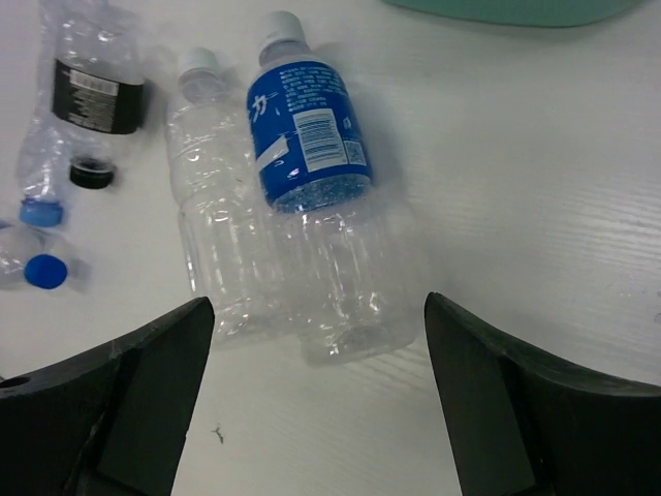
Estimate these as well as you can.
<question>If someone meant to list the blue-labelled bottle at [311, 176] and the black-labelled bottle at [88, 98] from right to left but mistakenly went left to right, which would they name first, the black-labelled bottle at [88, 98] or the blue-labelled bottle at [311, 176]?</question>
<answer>the black-labelled bottle</answer>
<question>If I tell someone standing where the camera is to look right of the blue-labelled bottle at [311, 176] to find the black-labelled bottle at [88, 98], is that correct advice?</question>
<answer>no</answer>
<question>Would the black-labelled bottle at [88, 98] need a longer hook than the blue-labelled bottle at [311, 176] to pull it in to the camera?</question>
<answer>yes</answer>
